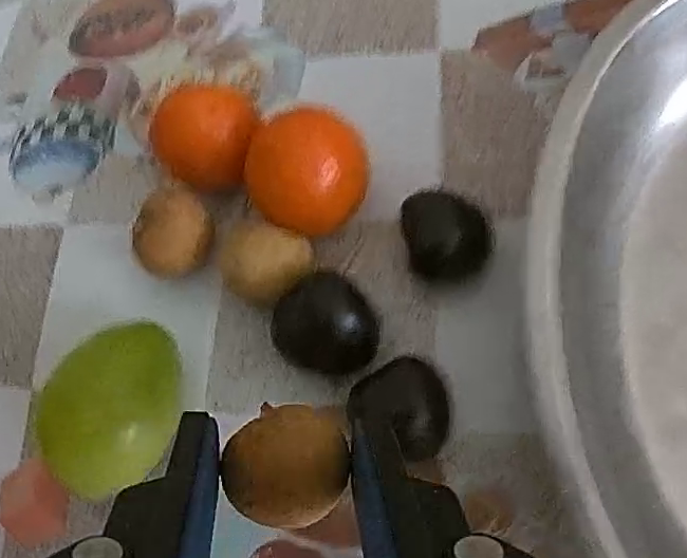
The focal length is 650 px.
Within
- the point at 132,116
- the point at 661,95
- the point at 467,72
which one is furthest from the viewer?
the point at 132,116

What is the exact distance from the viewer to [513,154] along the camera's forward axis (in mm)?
189

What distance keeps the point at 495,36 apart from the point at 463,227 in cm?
7.9

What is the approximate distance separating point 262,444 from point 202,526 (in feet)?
0.086

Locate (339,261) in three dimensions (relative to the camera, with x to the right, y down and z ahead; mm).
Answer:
(-1, -5, 190)

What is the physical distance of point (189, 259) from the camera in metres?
0.185

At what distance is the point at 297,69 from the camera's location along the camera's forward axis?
0.705 feet

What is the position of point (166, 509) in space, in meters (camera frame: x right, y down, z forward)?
(-0.025, 0.034, 0.087)

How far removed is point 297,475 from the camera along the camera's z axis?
11.6 centimetres

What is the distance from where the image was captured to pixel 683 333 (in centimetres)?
16.0

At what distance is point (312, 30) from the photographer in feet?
0.717

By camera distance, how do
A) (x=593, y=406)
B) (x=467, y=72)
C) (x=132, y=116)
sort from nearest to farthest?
1. (x=593, y=406)
2. (x=467, y=72)
3. (x=132, y=116)

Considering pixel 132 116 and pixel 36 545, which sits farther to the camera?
pixel 132 116

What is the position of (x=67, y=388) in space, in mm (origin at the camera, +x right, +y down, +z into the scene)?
(-73, 30, 161)

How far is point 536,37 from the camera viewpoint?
0.651 feet

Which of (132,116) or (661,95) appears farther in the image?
(132,116)

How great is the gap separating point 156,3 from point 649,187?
198mm

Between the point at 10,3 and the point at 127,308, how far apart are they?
0.609 feet

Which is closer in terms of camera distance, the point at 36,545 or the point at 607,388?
the point at 607,388

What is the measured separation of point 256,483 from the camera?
11.6 centimetres

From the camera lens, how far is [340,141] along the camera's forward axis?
17.1 centimetres

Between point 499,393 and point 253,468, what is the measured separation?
0.078 metres

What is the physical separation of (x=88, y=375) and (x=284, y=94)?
11.3cm
